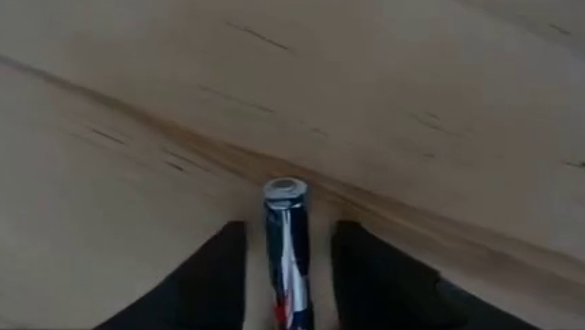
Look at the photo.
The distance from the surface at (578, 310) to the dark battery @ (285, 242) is 0.072m.
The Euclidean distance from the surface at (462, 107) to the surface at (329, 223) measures 0.038m.
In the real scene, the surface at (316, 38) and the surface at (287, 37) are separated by 0.006m, point to point.
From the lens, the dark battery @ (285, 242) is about 0.098m away.
